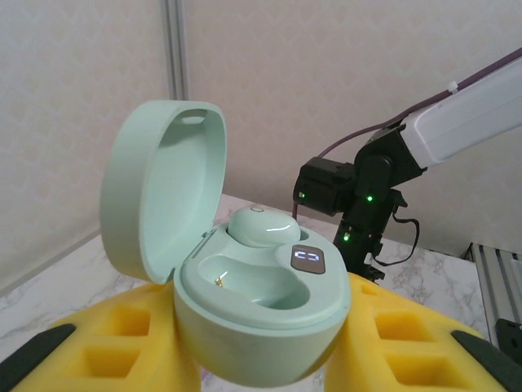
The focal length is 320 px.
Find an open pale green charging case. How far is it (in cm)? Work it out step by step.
Position in the image: (245, 304)
Endpoints: (119, 132), (317, 366)
Span in the image = √((317 - 119)² + (366 - 132)²) = 307 px
True span ≈ 5.9 cm
Depth = focal length × true span / span in the image = 320 × 5.9 / 307 = 6.1 cm
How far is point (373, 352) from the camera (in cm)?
5.4
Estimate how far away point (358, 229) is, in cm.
40.3
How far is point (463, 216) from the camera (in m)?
0.652
